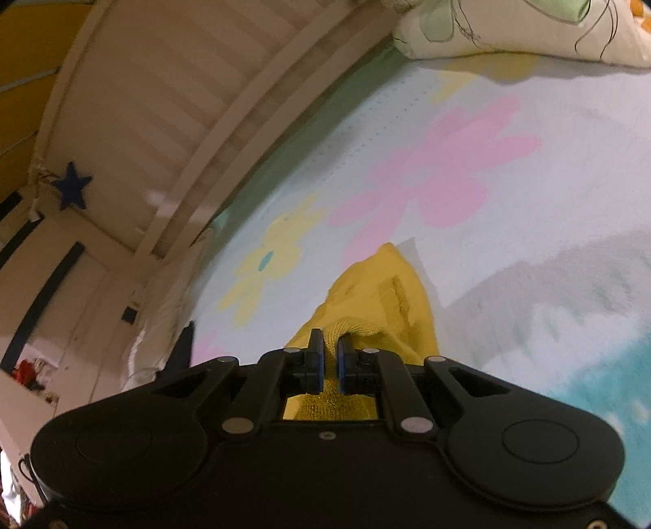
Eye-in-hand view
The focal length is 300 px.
Please report the distance between the lens and the surface at <303, 515>.
[A] 35 mm
[B] 91 mm
[C] 57 mm
[A]
Say how far the surface at <125, 372> is from the surface at <220, 267>.
[A] 924 mm
[B] 589 mm
[B]
Does the surface at <352, 134> lie beyond 1000 mm of the camera?
[A] Yes
[B] No
[B]
Estimate the distance from the camera to the surface at <179, 191>.
[A] 1731 mm
[B] 673 mm
[C] 1080 mm
[D] 2776 mm
[C]
Estimate, in the real 3D scene, the distance from the surface at <243, 163> to the surface at <303, 515>.
[A] 1142 mm
[B] 3696 mm
[C] 2054 mm
[A]
